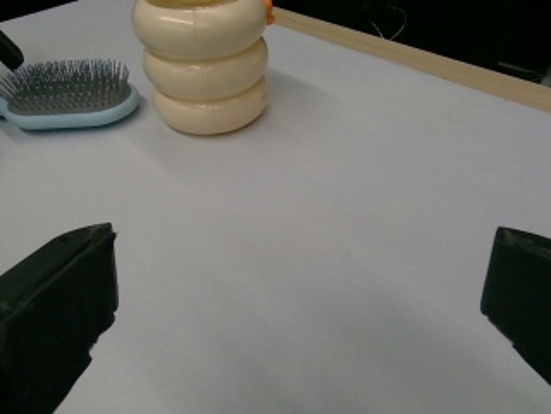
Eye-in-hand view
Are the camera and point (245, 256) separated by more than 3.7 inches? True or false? True.
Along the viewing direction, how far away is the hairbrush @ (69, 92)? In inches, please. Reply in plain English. The hairbrush @ (69, 92) has a depth from the camera of 12.8 inches.
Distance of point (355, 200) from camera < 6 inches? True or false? False.
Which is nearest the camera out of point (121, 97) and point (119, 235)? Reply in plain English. Depth-wise, of point (121, 97) and point (119, 235), the nearer is point (119, 235).
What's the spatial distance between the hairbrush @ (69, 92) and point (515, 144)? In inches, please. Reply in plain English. A string stretched from the hairbrush @ (69, 92) to point (515, 144) would measure 14.9 inches.
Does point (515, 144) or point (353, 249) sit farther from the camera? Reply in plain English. For point (515, 144) versus point (353, 249), the deeper object is point (515, 144).
